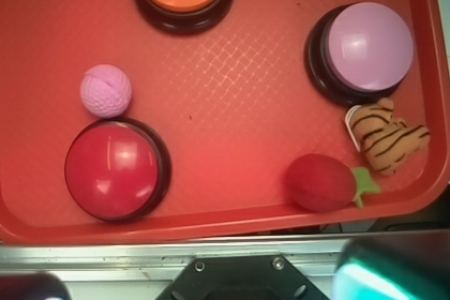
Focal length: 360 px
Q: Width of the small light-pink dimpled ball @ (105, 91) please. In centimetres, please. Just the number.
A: 3.8
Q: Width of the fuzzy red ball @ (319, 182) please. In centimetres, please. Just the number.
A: 5.7
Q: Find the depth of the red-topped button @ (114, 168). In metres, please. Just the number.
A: 0.262
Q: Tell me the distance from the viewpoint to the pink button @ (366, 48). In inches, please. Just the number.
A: 10.6
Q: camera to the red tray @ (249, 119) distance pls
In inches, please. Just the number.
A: 11.7
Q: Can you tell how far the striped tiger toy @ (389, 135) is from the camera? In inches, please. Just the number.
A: 10.5
